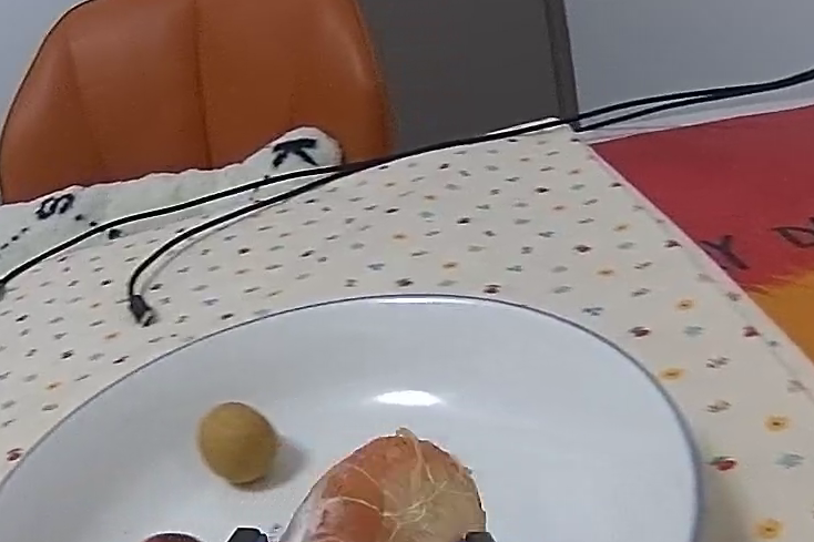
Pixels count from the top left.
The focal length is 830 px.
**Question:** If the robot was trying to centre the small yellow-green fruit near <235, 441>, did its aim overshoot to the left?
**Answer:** no

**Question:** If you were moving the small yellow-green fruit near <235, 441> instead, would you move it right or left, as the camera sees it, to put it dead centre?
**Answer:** right

